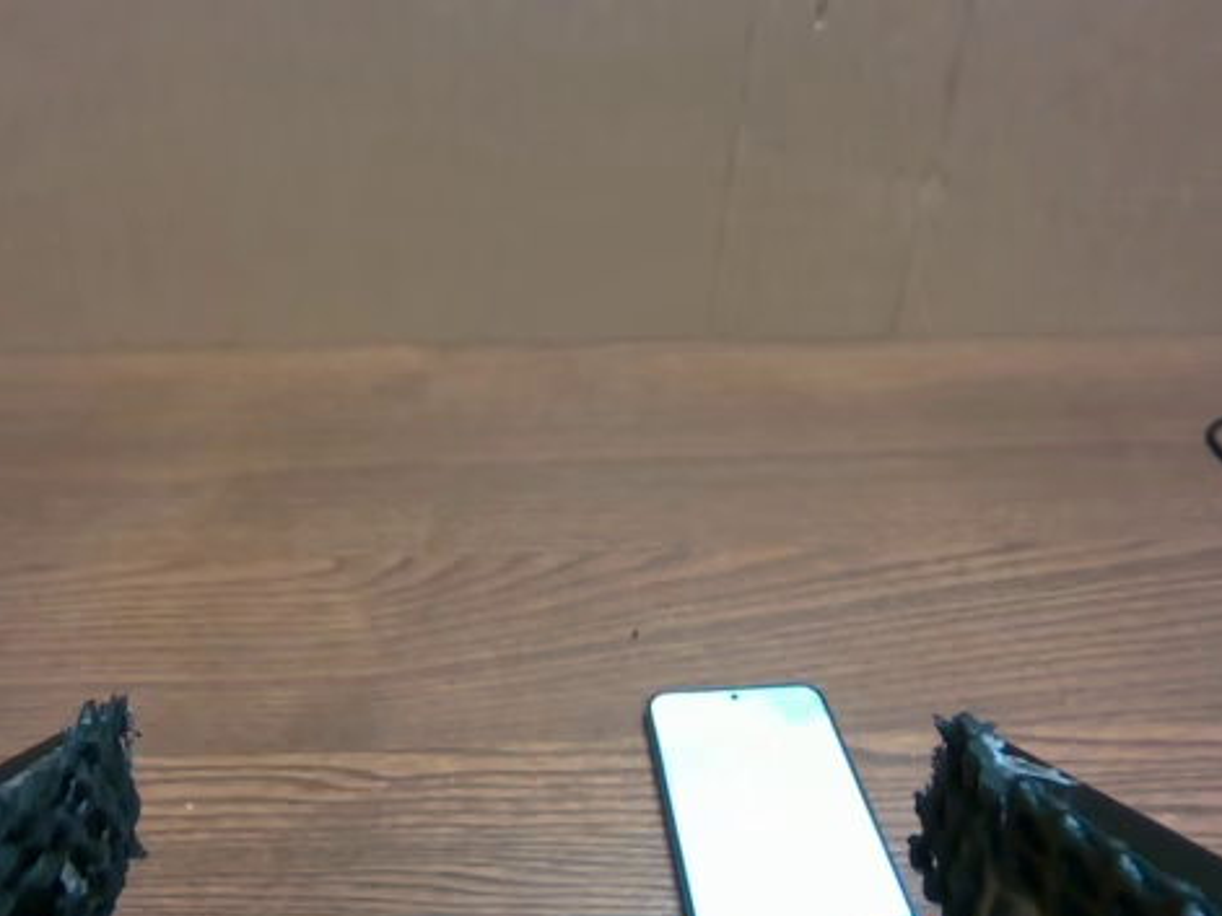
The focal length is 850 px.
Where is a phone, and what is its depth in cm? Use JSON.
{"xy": [777, 834], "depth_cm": 30.4}
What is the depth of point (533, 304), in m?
0.641
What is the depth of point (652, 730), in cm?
34.5
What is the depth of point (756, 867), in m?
0.293
